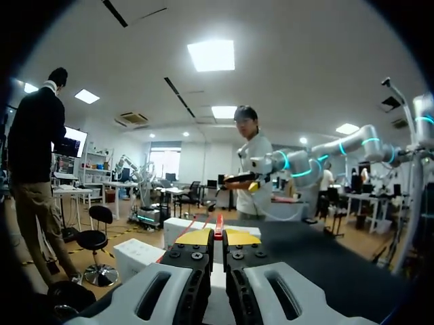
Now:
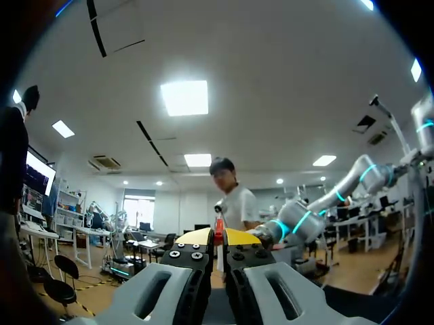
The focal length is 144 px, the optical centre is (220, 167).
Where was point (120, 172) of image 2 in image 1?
[147, 126]
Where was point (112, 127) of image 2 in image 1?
[139, 86]
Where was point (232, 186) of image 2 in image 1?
[253, 133]
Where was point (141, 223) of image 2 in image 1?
[167, 174]
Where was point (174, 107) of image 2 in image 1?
[201, 63]
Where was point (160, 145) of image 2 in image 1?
[187, 98]
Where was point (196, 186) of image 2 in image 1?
[221, 137]
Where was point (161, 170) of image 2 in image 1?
[188, 122]
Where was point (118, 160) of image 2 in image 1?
[145, 115]
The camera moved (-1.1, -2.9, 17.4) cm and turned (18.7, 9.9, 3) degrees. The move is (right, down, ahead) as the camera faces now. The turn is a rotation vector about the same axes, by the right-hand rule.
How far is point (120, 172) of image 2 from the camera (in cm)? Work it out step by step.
Match in image 1: (147, 126)
Lens distortion: too large to triangulate
Depth ≈ 370.8 cm
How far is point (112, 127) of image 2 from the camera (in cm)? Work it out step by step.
Match in image 1: (139, 86)
Lens distortion: too large to triangulate
Depth ≈ 198.5 cm
